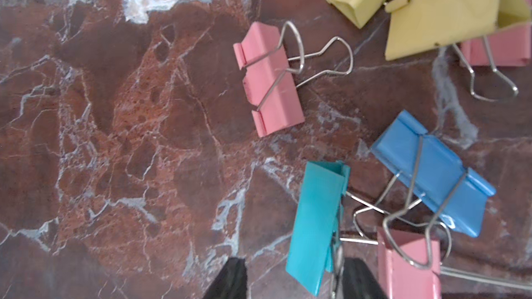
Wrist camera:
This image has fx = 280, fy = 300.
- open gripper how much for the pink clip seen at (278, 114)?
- 1.0 in
